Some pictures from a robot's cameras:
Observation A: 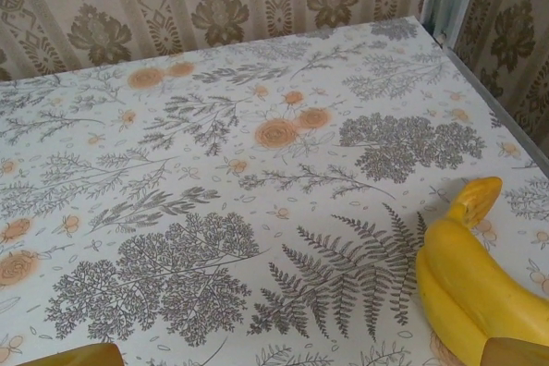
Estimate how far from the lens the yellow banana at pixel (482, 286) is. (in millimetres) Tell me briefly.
Looks like 189 mm.
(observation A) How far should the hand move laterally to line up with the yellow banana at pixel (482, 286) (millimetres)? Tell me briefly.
96 mm right, approximately.
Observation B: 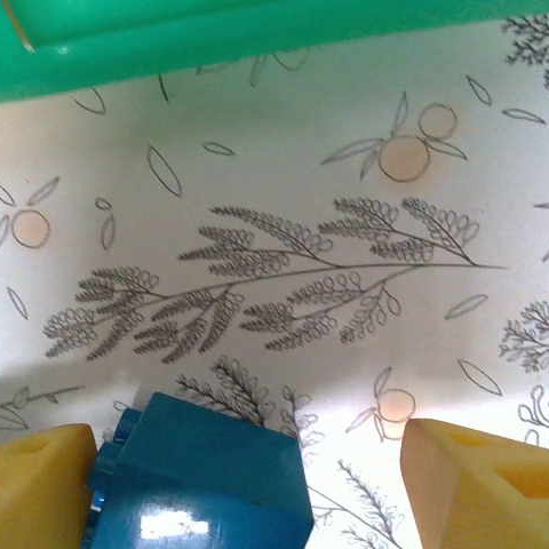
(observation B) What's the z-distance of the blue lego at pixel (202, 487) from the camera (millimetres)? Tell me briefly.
Depth: 82 mm.
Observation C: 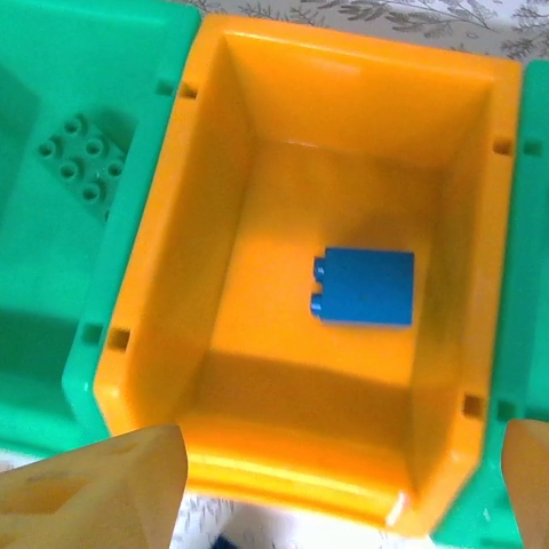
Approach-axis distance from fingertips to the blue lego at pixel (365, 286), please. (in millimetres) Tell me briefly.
The blue lego at pixel (365, 286): 100 mm.
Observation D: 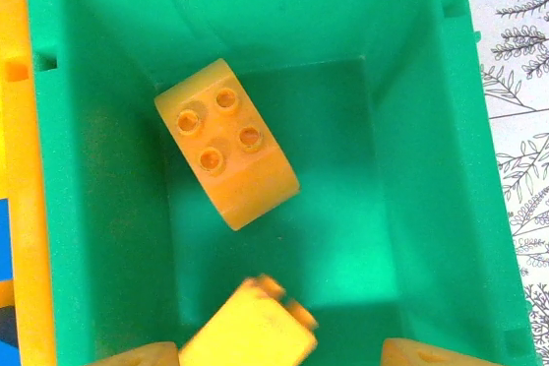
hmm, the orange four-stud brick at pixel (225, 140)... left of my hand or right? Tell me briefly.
left
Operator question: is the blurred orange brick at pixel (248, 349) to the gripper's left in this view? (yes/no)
Yes.
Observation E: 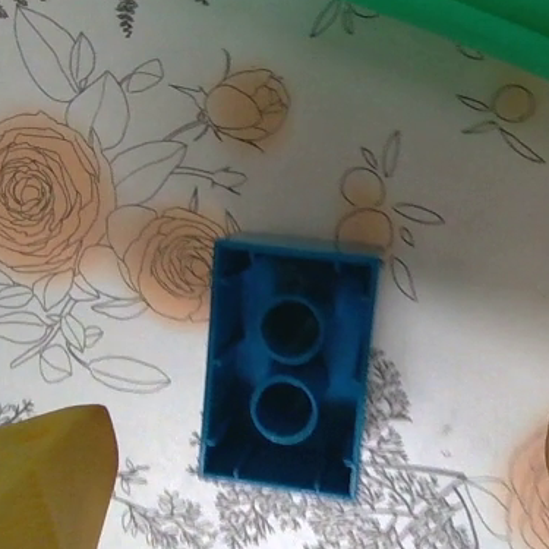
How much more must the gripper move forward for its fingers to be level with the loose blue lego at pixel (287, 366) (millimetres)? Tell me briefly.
Roughly 20 mm ahead of the tips.
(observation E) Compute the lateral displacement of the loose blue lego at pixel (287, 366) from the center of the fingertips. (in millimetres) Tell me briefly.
Something like 8 mm left.
